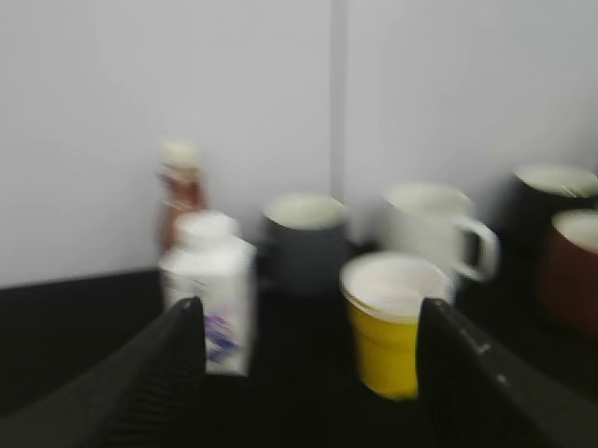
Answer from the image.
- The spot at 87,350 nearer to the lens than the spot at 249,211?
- Yes
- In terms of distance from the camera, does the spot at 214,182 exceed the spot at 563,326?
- Yes
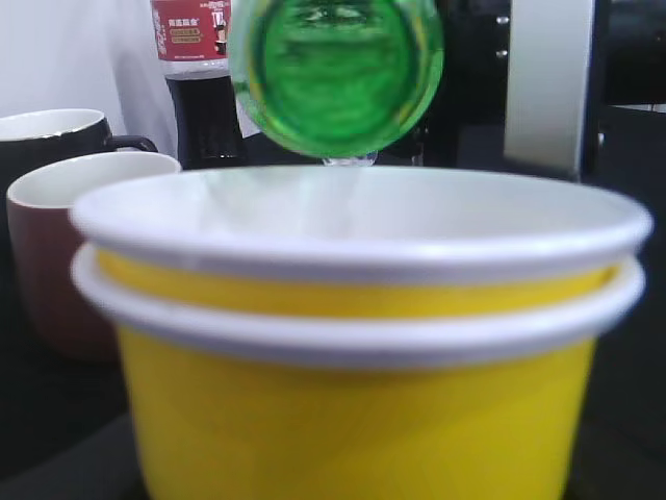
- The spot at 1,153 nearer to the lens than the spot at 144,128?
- Yes
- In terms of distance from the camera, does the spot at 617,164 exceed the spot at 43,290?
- Yes
